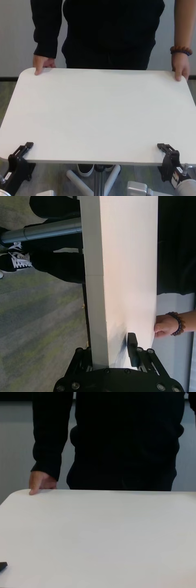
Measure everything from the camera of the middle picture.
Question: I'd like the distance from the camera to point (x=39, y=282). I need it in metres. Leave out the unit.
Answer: 1.118

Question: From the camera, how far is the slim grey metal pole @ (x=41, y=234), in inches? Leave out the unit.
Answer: 14.2

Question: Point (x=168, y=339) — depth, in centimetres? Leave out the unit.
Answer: 138.9

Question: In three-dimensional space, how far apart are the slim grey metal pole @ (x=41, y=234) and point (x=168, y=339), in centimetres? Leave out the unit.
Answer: 137.6

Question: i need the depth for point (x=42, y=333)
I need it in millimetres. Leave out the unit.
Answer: 1149

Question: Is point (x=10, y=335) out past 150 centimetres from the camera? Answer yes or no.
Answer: no

